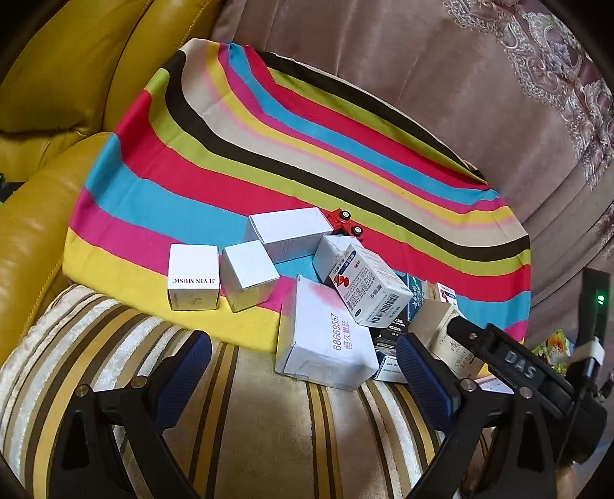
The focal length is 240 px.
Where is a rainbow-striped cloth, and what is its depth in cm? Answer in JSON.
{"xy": [268, 154], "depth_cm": 36.7}
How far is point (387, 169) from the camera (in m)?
0.533
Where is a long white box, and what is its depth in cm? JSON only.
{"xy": [292, 234], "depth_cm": 22.3}
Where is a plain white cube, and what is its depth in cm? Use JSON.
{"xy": [249, 281], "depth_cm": 17.3}
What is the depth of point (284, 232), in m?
0.220
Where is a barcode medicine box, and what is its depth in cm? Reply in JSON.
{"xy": [368, 292], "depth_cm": 17.9}
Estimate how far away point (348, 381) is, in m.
0.154
